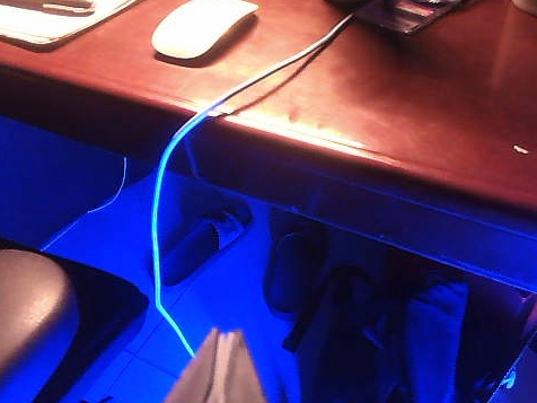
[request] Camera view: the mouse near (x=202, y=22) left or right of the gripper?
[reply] Left
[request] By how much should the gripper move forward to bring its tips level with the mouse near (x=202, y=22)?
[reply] 14.3 inches
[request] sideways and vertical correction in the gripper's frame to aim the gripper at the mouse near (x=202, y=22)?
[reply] 2.2 inches left, 1.9 inches down
